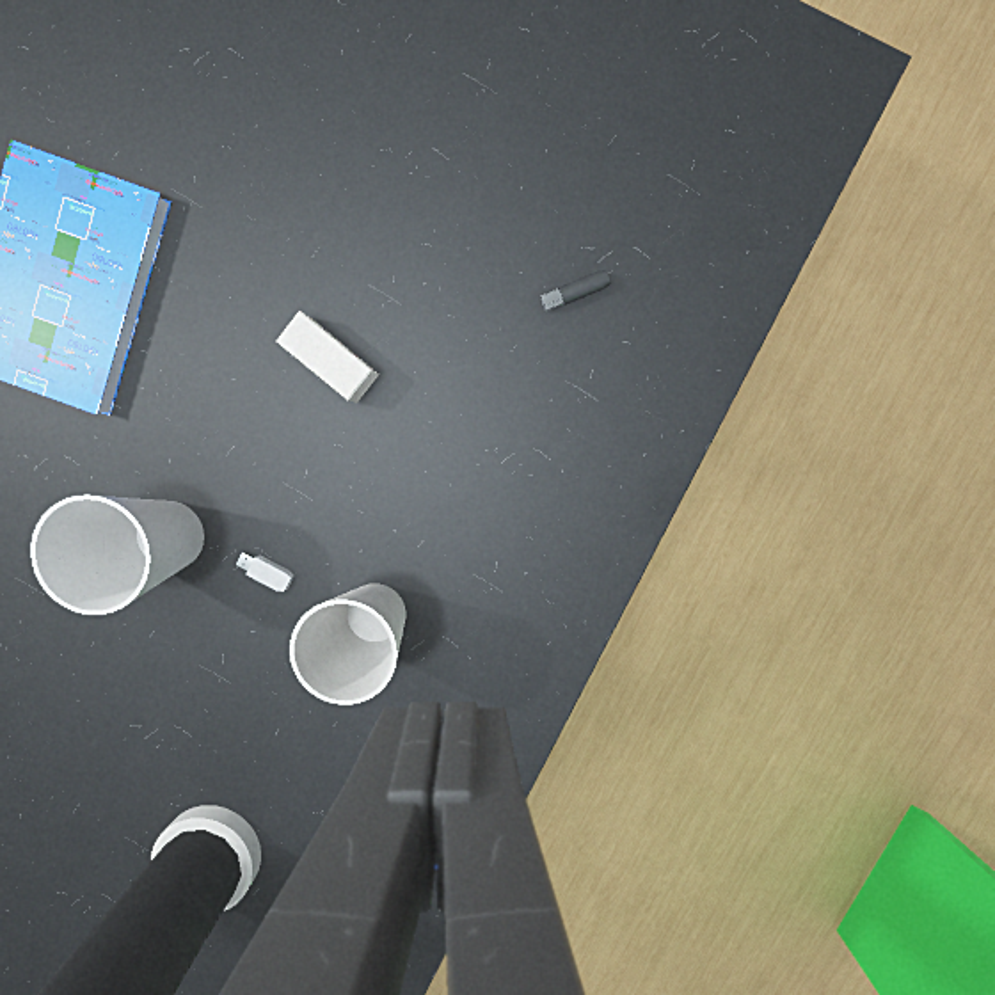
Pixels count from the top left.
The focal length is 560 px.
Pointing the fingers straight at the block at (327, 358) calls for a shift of 120 millimeters to the left and 68 millimeters up.
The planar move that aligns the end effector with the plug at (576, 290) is 74 millimeters to the right and 120 millimeters up.
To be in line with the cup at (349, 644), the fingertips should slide 111 millimeters to the left.
